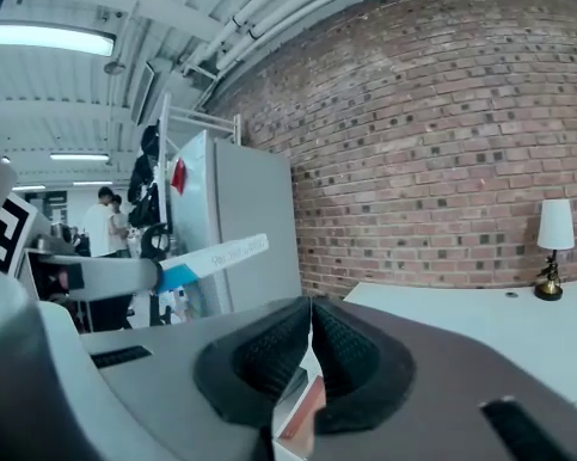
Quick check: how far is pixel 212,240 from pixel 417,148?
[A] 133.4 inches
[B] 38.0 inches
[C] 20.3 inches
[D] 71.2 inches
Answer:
B
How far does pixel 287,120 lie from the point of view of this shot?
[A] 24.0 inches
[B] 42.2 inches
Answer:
B
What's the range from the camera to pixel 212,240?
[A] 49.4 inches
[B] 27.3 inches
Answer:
B
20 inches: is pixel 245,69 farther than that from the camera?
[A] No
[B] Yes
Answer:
B
